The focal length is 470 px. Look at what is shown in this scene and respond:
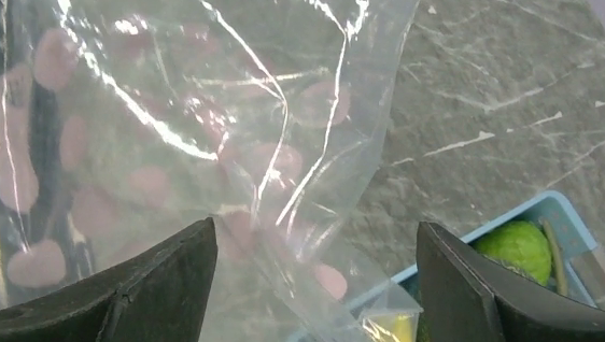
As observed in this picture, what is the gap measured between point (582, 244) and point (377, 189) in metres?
0.195

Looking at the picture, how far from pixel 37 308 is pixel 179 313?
0.126ft

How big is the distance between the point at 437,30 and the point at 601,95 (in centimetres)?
24.2

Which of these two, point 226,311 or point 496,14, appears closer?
point 226,311

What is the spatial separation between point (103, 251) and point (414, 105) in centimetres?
34.5

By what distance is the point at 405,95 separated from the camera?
1.715ft

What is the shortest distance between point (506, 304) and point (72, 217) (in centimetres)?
38.9

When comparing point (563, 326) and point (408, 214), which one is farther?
point (408, 214)

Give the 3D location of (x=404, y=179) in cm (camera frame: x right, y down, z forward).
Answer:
(10.6, 0.8, 48.2)

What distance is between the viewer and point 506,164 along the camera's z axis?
1.696 feet

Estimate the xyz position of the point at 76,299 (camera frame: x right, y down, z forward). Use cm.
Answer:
(-4.1, 2.3, 8.7)

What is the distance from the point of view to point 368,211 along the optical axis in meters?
0.461

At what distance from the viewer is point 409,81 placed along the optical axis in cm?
53.2

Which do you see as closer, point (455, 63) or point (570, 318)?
point (570, 318)

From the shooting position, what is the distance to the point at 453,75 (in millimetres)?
549

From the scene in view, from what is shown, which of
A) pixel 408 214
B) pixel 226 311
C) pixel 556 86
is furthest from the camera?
pixel 556 86

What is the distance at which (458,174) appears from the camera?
1.635 ft

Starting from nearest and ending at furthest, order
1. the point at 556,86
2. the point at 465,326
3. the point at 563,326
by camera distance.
1. the point at 563,326
2. the point at 465,326
3. the point at 556,86

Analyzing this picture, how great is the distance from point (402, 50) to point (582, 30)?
0.299 meters

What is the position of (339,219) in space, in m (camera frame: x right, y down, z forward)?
(0.036, 0.047, 0.450)

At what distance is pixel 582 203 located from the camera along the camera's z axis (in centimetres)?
51.9

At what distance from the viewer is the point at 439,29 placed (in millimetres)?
572

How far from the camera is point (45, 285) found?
375mm
